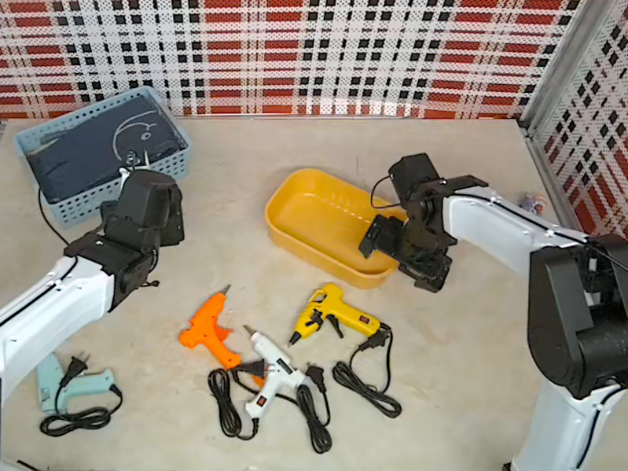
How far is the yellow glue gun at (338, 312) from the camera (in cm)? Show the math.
True size ≈ 9.2 cm
Opposite edges: (336, 284), (340, 341)
Apparent size = √((340 - 336)² + (341 - 284)²) = 57 px
Focal length ≈ 580 px
Distance from the camera = focal length · true size / apparent size = 580 · 9.2 / 57 = 93.6 cm
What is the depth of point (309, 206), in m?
1.086
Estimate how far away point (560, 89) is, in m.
1.161
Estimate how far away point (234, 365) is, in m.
0.877
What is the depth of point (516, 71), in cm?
118.5
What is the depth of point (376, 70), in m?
1.212
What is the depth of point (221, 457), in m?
0.823
